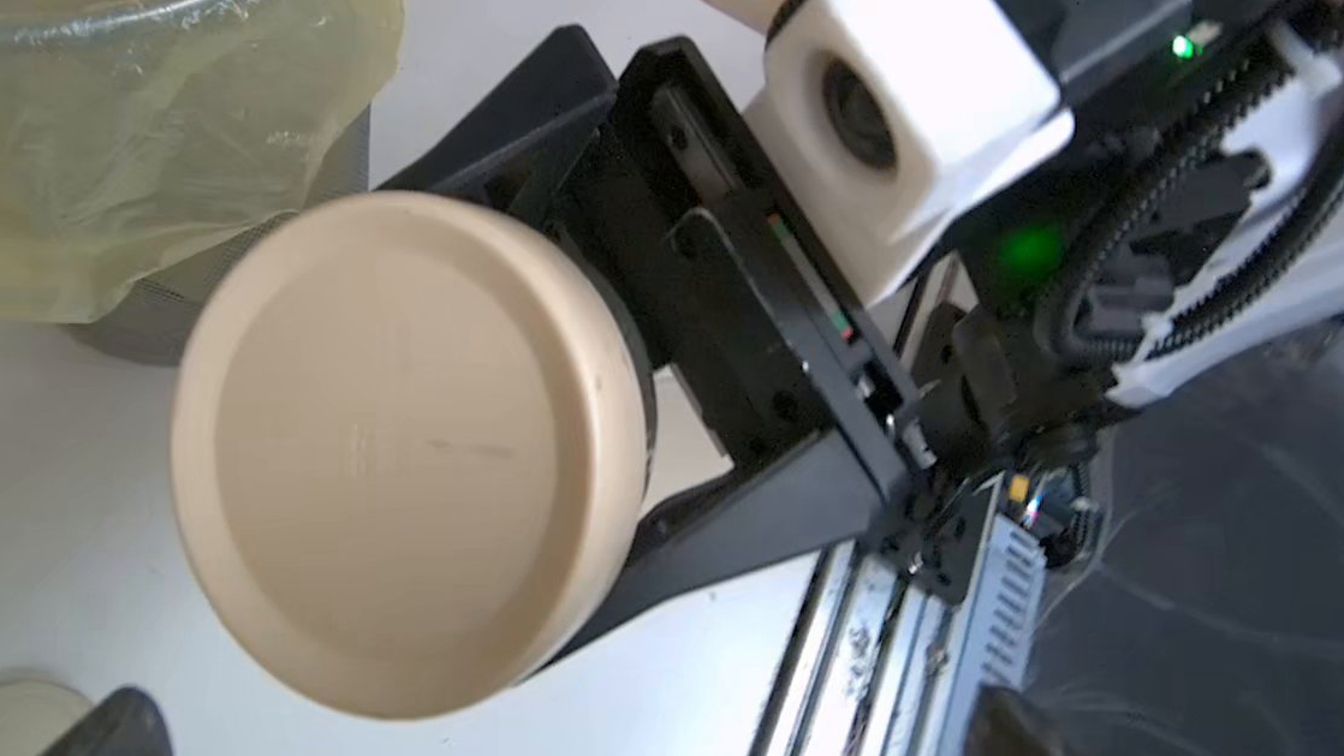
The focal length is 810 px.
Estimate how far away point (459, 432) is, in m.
0.126
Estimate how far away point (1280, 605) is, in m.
0.528
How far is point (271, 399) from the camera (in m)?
0.133
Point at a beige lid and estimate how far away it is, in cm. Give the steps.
Location: (412, 442)
Opposite edges: (173, 431), (643, 481)
Size in the image = √((643 - 173)² + (481 - 431)²) = 473 px
True size ≈ 7.9 cm
Depth = focal length × true size / size in the image = 810 × 7.9 / 473 = 13.5 cm
